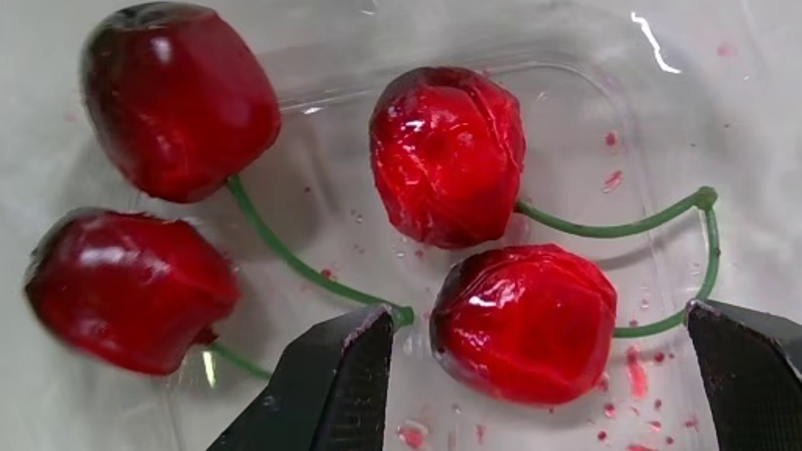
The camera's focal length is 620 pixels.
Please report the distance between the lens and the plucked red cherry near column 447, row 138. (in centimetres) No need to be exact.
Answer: Somewhere near 10 centimetres.
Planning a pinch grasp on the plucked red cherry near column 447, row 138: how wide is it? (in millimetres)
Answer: The plucked red cherry near column 447, row 138: about 27 millimetres.
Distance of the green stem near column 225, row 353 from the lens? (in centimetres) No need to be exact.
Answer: It's 12 centimetres away.
